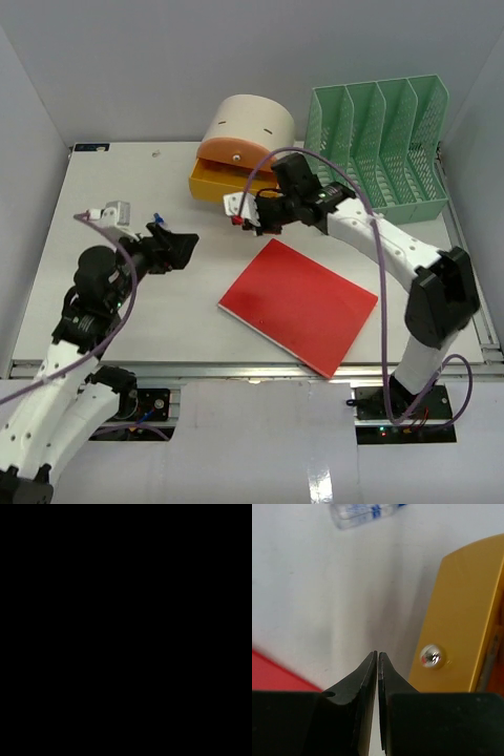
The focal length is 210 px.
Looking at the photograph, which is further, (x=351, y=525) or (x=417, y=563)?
(x=417, y=563)

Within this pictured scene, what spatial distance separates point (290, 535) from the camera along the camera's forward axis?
25.4 cm

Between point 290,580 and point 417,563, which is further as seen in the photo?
point 417,563

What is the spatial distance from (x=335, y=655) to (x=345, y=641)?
0.080ft

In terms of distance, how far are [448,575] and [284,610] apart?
196mm

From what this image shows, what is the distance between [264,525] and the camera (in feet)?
0.800

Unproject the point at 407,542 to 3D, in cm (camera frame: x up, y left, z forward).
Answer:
(13.3, -4.5, 31.2)

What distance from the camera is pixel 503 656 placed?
0.255 m

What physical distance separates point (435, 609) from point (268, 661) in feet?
0.657

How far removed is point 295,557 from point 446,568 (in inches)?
7.11

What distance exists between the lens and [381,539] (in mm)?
296

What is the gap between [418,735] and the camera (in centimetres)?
3.0

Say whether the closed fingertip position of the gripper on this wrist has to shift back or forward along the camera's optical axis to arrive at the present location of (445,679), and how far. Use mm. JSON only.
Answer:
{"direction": "forward", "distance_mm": 18}

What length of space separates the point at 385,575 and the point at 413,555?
0.059m

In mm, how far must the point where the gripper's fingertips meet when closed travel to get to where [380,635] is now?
157

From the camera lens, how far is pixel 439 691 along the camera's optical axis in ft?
0.560

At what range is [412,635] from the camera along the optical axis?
12.83 inches

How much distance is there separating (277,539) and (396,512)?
0.169 metres

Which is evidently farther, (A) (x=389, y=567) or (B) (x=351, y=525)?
(A) (x=389, y=567)

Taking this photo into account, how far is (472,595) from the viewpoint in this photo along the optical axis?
0.165 metres

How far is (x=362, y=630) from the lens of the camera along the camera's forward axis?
0.970ft

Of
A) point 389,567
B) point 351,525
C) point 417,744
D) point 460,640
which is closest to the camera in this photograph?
point 417,744

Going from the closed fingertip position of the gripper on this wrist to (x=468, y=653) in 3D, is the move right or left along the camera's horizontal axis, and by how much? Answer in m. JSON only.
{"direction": "right", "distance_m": 0.069}

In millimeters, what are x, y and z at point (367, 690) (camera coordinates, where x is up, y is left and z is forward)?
(-23, 4, 79)

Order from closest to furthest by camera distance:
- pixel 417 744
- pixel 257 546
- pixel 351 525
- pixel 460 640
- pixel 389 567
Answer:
1. pixel 417 744
2. pixel 460 640
3. pixel 257 546
4. pixel 351 525
5. pixel 389 567

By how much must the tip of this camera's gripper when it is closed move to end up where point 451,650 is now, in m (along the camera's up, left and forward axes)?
(0.001, -0.061, 0.020)

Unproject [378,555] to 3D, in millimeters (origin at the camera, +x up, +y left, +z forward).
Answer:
(107, -1, 297)
